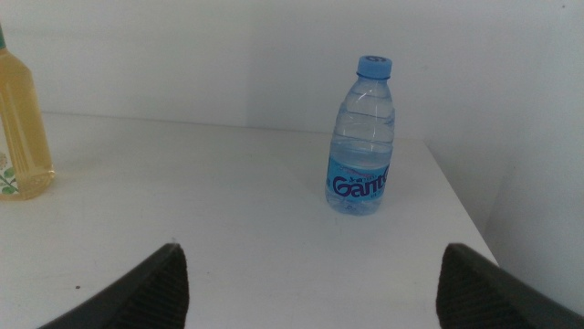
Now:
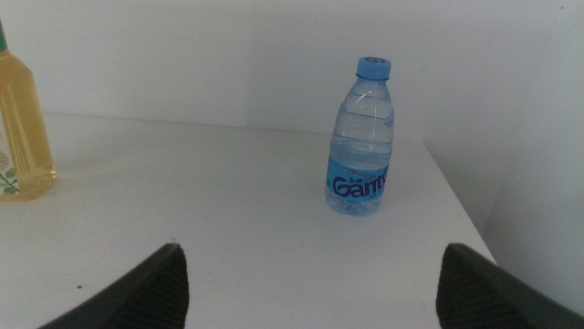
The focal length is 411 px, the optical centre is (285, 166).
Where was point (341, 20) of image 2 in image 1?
[342, 19]
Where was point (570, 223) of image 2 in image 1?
[572, 223]
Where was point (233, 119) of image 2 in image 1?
[233, 118]
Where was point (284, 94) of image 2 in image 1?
[284, 93]
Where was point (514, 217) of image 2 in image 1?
[515, 216]
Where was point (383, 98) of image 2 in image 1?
[384, 97]
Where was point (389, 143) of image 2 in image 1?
[389, 143]
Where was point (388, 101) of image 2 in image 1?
[389, 101]
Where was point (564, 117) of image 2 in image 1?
[565, 116]
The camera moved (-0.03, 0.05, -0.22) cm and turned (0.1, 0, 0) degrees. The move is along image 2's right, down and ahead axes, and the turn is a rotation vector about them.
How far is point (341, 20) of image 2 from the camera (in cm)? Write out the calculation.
Same point in image 1: (342, 19)
Lens distortion: small
Without the rotation = (342, 19) rotated by (-0.1, 0, 0) degrees = (342, 20)
Shift in x = 342 − 341 = 1 px, too small to triangulate
Estimated depth ≈ 55.4 cm
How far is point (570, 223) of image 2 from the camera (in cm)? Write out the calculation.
Same point in image 1: (572, 223)
Lens distortion: small
Without the rotation = (572, 223) rotated by (-0.1, 0, 0) degrees = (572, 224)
Shift in x = 572 − 570 = 2 px, too small to triangulate
Estimated depth ≈ 48.2 cm
